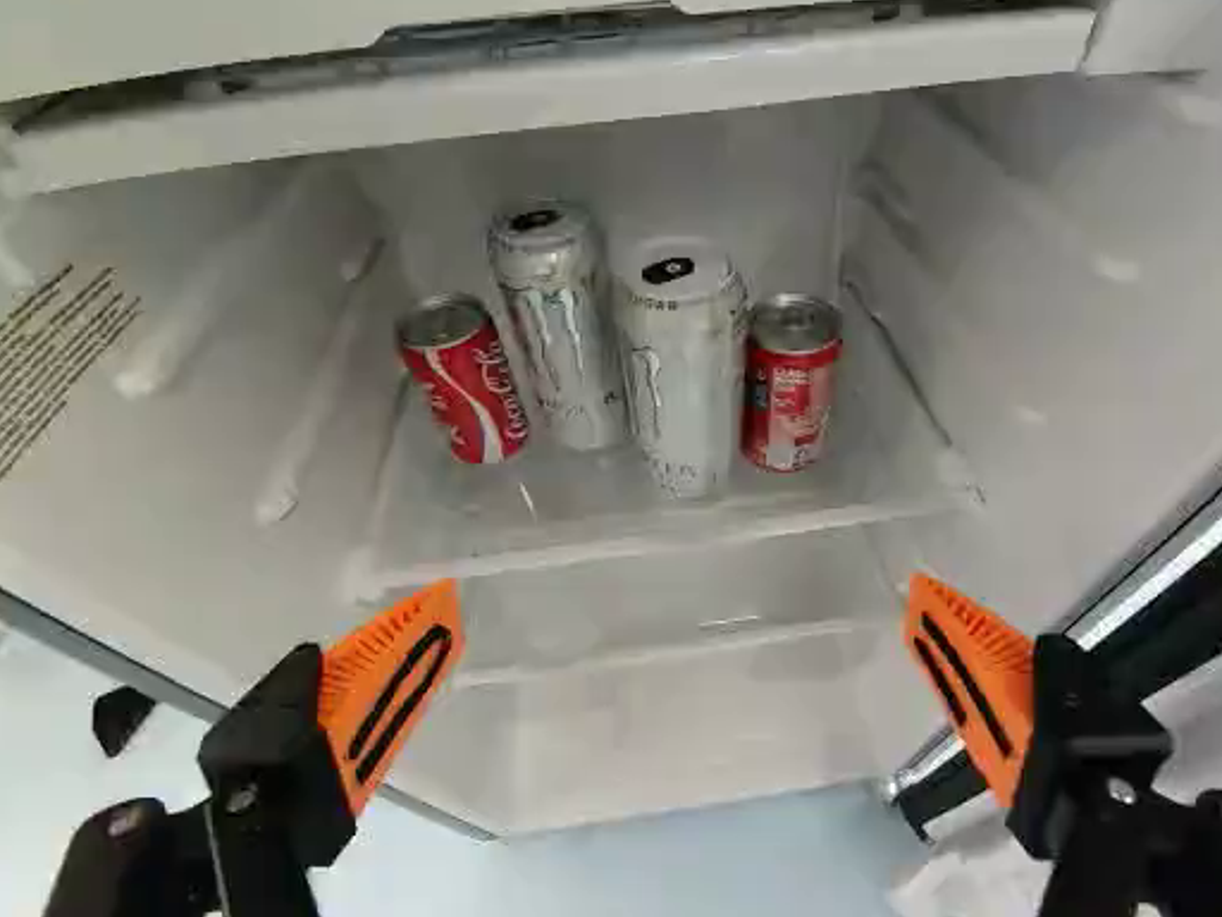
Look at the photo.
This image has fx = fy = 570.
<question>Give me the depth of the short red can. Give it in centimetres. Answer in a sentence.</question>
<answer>From the viewpoint of this photo, the short red can is 34.0 centimeters away.</answer>
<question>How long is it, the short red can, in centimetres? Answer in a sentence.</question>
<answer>The actual length of the short red can is close to 11.0 centimeters.</answer>
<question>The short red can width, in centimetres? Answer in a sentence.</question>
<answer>The width of the short red can is 5.1 centimeters.</answer>
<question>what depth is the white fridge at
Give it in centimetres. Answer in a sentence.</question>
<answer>Looking through the camera, the white fridge is about 59.9 centimeters away.</answer>
